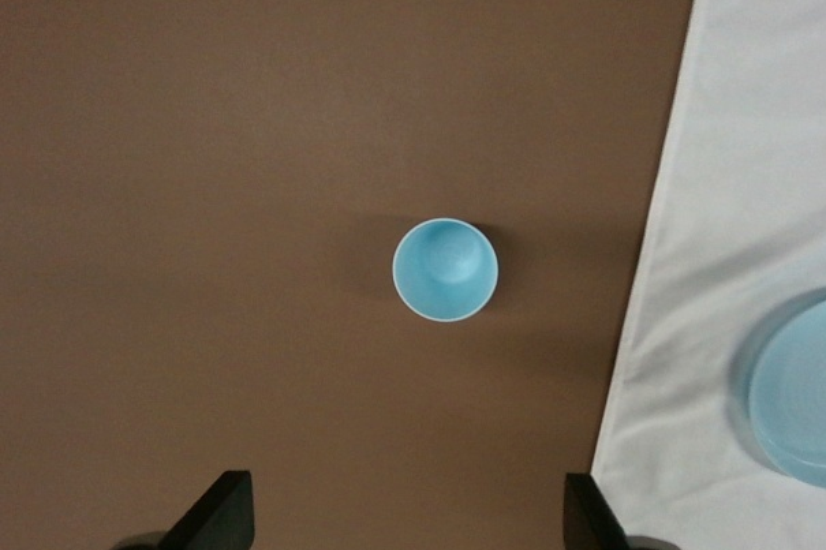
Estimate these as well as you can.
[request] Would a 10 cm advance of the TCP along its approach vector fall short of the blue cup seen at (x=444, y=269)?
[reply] Yes
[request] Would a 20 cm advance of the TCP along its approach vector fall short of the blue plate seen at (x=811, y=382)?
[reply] Yes
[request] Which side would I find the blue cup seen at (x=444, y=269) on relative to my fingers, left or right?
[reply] Hmm, right.
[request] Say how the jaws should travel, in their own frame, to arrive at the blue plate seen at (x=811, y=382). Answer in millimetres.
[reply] It's 336 mm right, 34 mm down and 297 mm forward.
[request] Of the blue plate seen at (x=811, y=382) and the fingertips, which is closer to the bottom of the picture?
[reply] The fingertips are closer to the bottom edge than the blue plate seen at (x=811, y=382).
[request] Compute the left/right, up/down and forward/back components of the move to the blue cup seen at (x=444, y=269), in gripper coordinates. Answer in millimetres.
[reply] In the gripper's own frame, the offset from the fingertips to the blue cup seen at (x=444, y=269) is 13 mm right, 65 mm up and 306 mm forward.
